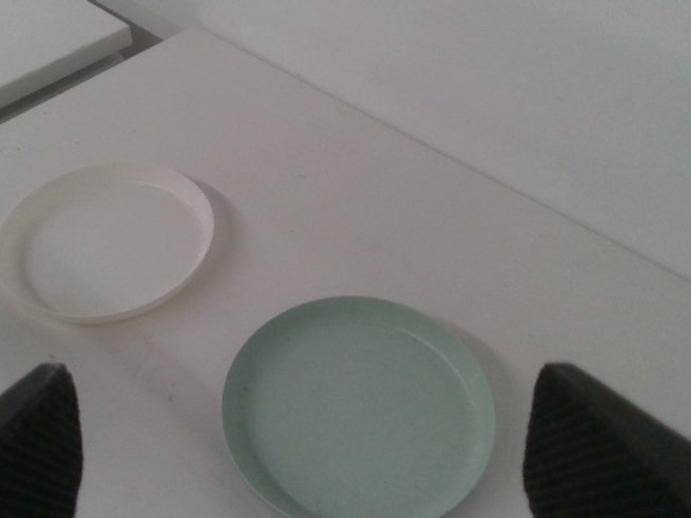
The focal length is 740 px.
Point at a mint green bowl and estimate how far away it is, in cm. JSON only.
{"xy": [358, 406], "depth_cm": 52.7}
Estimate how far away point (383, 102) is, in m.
0.75
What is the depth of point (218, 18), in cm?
87.6
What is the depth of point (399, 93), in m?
0.73
